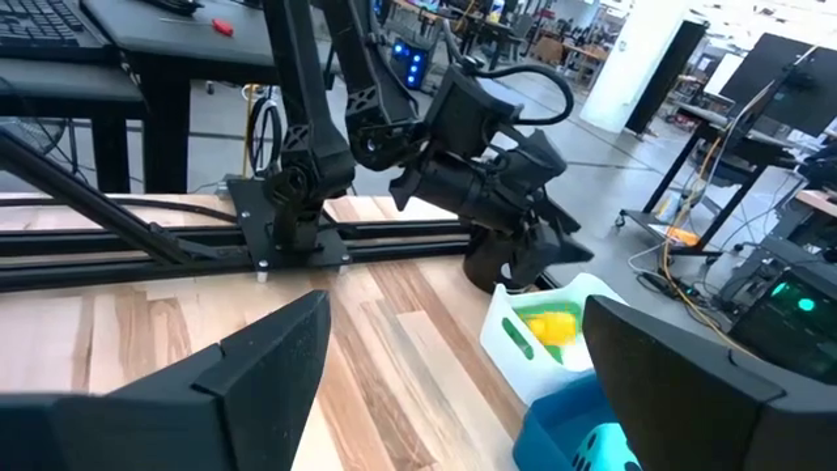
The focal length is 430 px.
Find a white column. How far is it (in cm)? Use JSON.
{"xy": [611, 100], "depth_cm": 536.7}
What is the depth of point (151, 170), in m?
0.807
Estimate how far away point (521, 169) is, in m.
0.417
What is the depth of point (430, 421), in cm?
42.6
